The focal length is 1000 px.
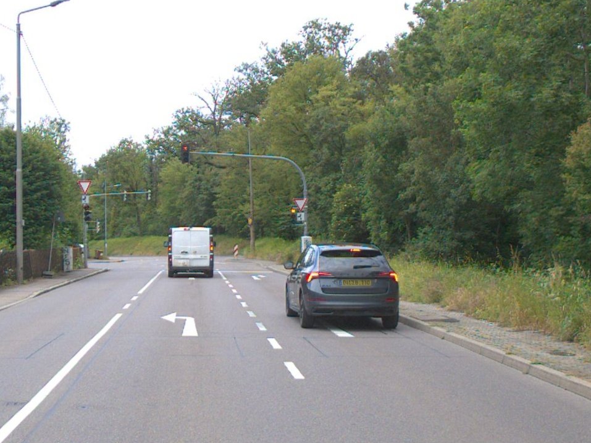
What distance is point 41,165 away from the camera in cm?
3784

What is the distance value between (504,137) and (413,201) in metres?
21.9

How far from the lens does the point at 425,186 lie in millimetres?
41968

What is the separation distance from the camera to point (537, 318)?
16651 millimetres

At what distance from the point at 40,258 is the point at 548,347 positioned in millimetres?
27091

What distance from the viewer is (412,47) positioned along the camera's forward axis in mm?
50537

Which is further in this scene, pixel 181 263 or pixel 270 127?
pixel 270 127

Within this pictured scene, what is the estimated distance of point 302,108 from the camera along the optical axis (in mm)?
69530

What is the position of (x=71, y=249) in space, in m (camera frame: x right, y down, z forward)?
(-10.33, 1.24, 45.35)

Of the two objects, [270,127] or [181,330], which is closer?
[181,330]

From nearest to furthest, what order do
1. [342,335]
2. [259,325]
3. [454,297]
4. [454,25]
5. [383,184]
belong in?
[342,335] → [259,325] → [454,297] → [454,25] → [383,184]

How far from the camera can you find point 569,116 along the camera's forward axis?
27.5 meters

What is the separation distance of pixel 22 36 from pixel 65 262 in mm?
14682

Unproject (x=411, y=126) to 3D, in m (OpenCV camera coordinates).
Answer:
(5.00, -3.93, 43.89)

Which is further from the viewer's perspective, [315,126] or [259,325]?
[315,126]

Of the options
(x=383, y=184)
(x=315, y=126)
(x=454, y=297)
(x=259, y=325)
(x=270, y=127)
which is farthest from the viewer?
(x=270, y=127)

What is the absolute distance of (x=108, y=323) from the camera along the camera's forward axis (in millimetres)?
18447

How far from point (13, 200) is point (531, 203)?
19.0 metres

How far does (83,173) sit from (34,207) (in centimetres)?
1688

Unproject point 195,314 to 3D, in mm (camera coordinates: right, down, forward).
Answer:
(-2046, 1829, 20291)

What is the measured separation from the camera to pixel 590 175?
23842mm

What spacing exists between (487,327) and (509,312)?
1.24 metres

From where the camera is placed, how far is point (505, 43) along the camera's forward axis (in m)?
28.4
